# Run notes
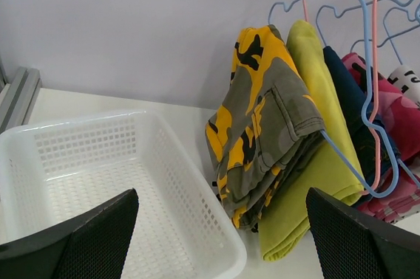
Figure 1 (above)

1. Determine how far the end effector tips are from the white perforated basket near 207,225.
313 millimetres
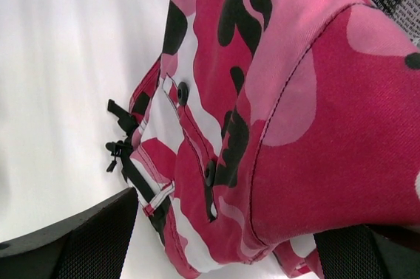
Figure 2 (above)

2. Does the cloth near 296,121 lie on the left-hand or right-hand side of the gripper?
right
